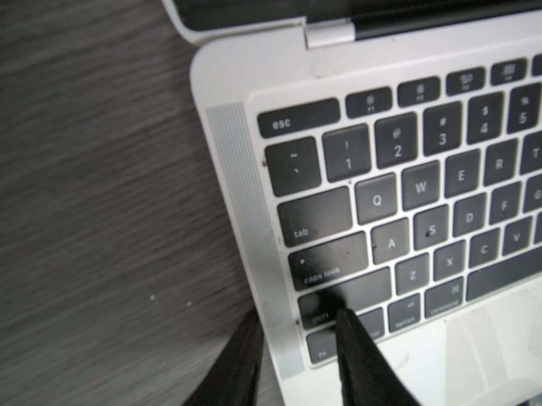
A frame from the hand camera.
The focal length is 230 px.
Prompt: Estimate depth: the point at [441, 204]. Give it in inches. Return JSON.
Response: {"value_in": 3.2}

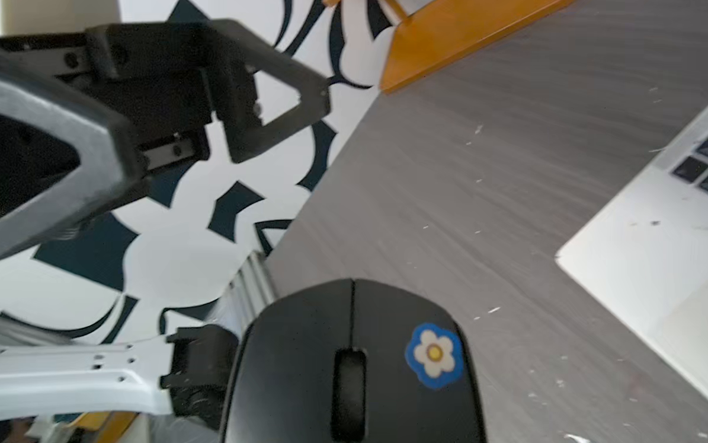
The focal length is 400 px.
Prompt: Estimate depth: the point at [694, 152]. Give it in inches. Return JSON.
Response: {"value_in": 11.3}

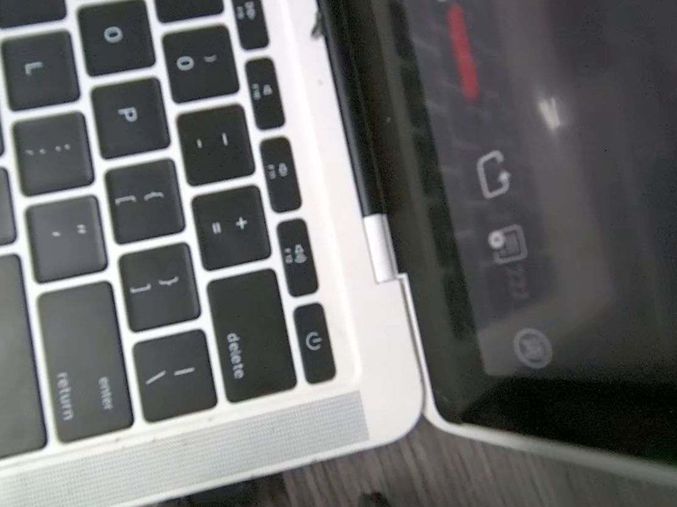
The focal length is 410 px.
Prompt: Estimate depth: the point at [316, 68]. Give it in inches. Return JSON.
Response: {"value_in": 4.1}

